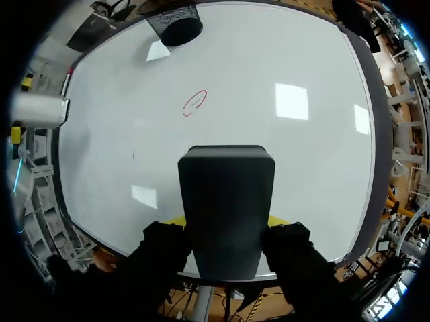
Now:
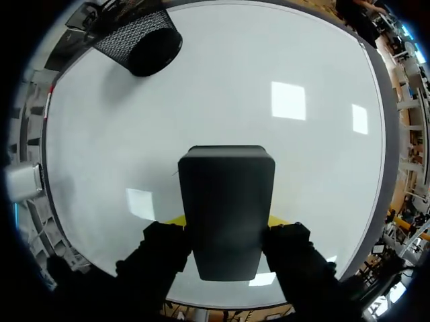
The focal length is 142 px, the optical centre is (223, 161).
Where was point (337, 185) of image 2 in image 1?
[329, 123]
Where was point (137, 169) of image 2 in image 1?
[163, 104]
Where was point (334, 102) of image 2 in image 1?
[315, 63]
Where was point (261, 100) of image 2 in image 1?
[259, 59]
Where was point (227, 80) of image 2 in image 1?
[235, 47]
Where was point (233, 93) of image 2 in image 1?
[239, 54]
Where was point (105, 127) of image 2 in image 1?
[137, 80]
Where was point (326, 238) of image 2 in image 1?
[330, 178]
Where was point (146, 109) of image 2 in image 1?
[177, 64]
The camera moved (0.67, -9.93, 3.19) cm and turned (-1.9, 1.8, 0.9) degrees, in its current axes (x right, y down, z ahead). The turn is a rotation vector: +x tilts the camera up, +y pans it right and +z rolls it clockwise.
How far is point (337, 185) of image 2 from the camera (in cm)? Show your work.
Same point in image 1: (329, 123)
Lens distortion: too large to triangulate
Depth by eye ≈ 14.0 cm
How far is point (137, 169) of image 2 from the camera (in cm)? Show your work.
Same point in image 1: (163, 104)
Lens distortion: too large to triangulate
Depth by eye ≈ 14.8 cm
